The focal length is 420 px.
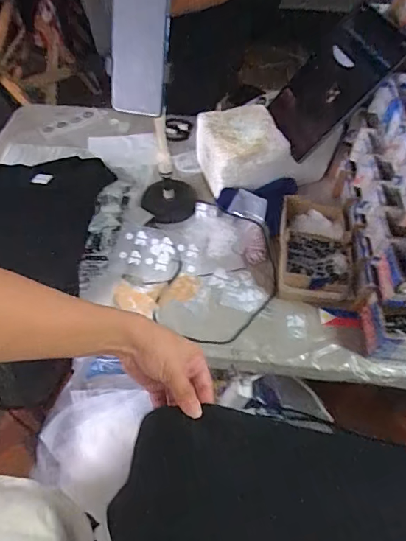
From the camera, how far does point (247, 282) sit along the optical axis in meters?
0.71

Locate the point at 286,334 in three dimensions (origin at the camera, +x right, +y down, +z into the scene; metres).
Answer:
(0.129, 0.099, 0.646)

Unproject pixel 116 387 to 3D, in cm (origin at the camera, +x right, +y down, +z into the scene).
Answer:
(-16.9, 23.0, 83.5)

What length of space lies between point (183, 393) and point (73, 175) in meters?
0.55

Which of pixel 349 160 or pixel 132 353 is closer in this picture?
pixel 132 353

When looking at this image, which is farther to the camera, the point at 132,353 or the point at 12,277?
the point at 132,353

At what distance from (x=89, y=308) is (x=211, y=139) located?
45.8 cm

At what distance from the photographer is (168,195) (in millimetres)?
801

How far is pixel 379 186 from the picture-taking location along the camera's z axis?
625 millimetres

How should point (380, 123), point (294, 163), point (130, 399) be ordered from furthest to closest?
point (130, 399)
point (294, 163)
point (380, 123)

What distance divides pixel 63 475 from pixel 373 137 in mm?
872

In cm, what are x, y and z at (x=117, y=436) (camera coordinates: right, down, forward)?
(-17.0, 33.1, 84.8)

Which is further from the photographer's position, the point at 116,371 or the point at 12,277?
the point at 116,371

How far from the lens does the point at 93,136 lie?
3.123ft

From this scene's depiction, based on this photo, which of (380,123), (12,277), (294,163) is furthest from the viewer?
(294,163)

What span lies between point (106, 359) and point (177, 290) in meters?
0.23

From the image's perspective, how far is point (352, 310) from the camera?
662 mm

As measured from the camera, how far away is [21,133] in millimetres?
929

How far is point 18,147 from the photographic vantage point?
940mm

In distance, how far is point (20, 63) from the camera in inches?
95.10

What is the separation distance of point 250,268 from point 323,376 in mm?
212

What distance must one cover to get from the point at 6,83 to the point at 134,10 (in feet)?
6.94

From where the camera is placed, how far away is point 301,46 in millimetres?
1314
